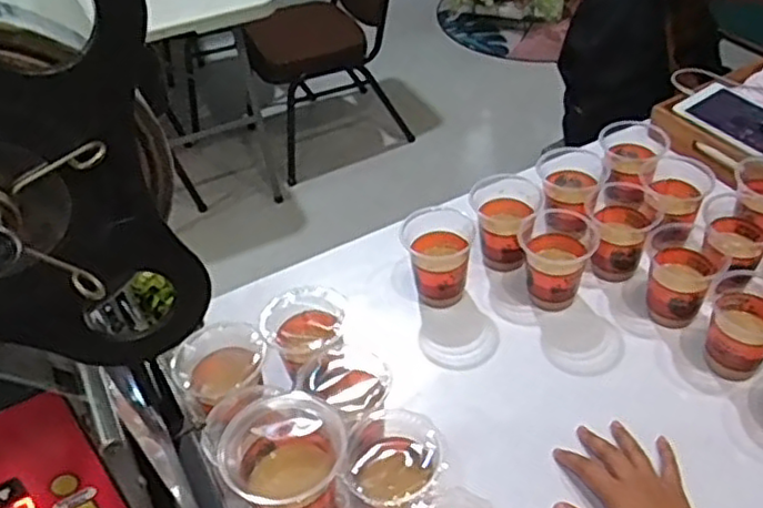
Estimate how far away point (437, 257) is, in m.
0.832
